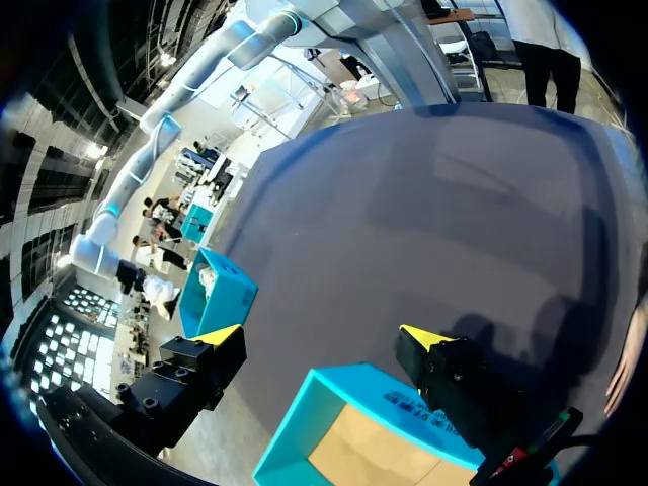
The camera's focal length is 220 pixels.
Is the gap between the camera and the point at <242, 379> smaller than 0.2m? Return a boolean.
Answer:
False
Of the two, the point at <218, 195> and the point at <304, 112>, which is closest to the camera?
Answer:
point at <218, 195>
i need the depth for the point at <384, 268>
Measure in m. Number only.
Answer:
0.4
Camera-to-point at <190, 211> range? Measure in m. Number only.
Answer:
1.7
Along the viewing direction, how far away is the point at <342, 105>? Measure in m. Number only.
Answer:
2.1
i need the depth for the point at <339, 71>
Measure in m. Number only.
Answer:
2.2
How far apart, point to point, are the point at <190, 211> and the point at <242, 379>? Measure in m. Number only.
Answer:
1.7
